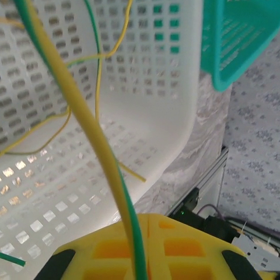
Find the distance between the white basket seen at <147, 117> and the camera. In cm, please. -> roughly 23.6 centimeters
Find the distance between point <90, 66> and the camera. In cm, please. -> roughly 23.8 centimeters
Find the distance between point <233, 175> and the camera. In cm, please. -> roughly 80.1 centimeters
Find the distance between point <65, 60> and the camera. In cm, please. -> roughly 21.3 centimeters
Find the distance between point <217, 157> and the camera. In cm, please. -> roughly 70.3 centimeters
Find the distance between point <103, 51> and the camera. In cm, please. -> roughly 23.0 centimeters
